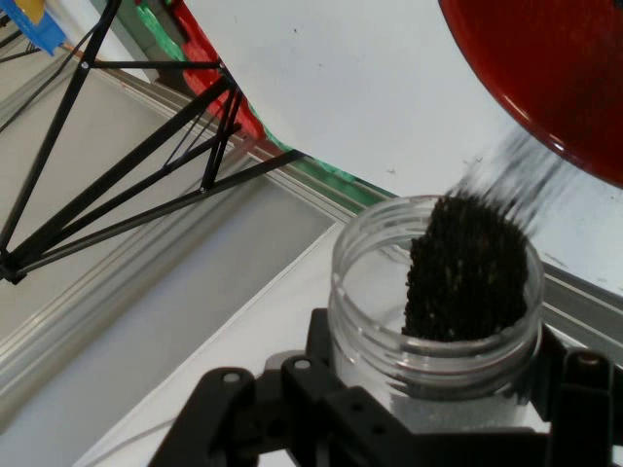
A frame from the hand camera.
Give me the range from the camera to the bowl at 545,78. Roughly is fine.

About 0.25 m.

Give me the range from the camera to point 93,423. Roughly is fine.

About 0.91 m.

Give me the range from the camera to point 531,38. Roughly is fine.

About 0.24 m.

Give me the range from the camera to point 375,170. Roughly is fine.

About 0.60 m.

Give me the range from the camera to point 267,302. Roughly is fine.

About 0.91 m.

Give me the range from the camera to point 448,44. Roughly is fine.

About 0.36 m.

